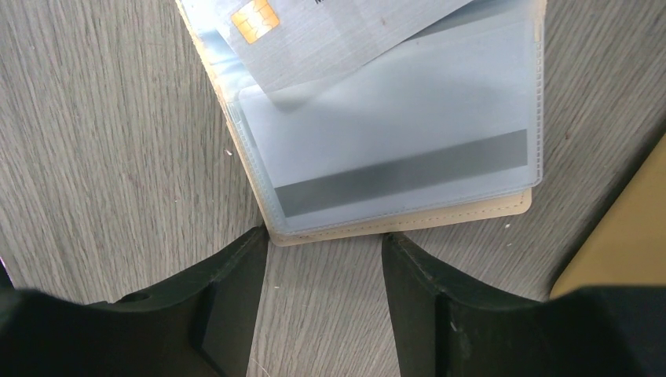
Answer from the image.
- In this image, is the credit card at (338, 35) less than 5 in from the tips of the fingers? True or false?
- True.
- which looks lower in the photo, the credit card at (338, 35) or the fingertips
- The fingertips.
